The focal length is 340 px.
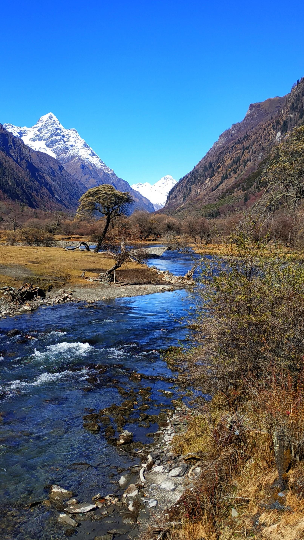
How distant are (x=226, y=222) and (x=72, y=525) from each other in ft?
132

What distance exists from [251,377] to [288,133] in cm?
1421

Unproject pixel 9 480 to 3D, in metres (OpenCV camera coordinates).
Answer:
(-3.47, 5.12, 8.26)

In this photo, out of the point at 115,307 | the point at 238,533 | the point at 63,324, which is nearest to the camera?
the point at 238,533

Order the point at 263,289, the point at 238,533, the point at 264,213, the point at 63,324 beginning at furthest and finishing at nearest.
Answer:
the point at 63,324 > the point at 264,213 > the point at 263,289 > the point at 238,533

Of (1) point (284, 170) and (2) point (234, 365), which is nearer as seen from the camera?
(2) point (234, 365)

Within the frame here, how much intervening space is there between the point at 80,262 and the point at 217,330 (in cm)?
3907

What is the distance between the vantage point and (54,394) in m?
12.8

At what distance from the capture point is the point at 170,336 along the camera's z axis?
779 inches

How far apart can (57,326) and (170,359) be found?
8793mm

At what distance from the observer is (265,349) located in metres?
9.05

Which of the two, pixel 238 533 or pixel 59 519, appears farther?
pixel 59 519

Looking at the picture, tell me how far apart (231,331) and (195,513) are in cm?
419

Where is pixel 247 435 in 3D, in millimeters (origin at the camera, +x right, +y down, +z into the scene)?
(2130, 3716, 7819)

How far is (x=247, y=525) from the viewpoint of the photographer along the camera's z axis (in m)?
5.85

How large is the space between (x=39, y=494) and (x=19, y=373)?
7.28 m

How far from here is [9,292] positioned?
27334mm

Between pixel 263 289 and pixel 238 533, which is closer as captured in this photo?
pixel 238 533

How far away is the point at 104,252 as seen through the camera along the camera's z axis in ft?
203

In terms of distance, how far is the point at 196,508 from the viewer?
6.42 meters

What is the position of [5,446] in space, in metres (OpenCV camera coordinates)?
(-4.14, 4.96, 9.54)

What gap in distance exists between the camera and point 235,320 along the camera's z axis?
9.08 metres

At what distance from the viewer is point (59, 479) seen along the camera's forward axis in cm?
839
